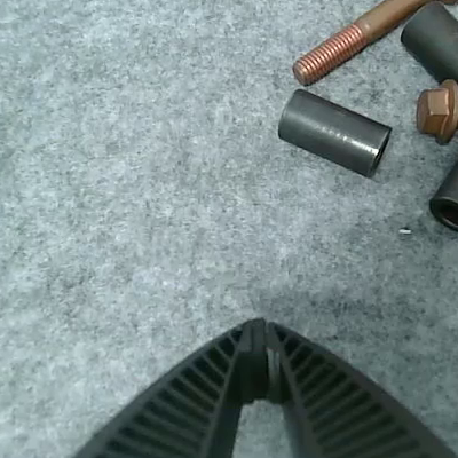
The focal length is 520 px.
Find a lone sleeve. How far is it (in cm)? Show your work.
Position in the image: (334, 133)
Endpoints: (283, 111), (382, 154)
Size in pixels = √((382 - 283)² + (154 - 111)²) = 108 px
True size ≈ 3.5 cm
Depth = focal length × true size / size in pixels = 520 × 3.5 / 108 = 16.9 cm
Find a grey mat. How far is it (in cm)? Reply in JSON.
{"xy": [70, 198], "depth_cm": 17.5}
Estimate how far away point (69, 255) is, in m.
0.168
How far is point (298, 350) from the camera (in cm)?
11.7
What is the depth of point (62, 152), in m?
0.180
